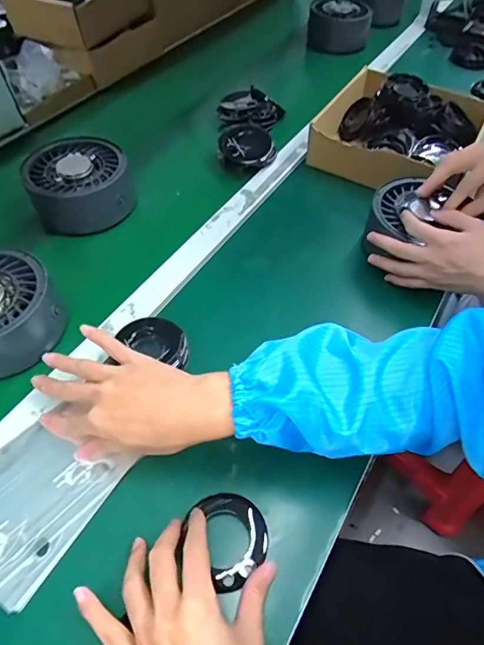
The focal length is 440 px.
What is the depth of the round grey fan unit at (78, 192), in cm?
64.5
